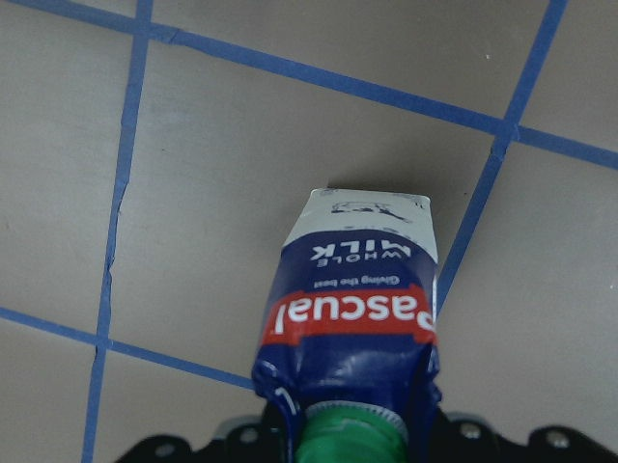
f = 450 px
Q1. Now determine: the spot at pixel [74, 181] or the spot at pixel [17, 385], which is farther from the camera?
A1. the spot at pixel [17, 385]

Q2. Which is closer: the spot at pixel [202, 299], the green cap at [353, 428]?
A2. the green cap at [353, 428]

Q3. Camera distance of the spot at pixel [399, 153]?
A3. 29.2 centimetres

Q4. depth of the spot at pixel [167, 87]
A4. 29.1 centimetres

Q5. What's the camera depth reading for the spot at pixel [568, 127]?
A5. 27.7 centimetres

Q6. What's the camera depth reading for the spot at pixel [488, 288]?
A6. 31.7 centimetres

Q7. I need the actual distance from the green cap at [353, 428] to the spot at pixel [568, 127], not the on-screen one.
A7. 24.6 centimetres

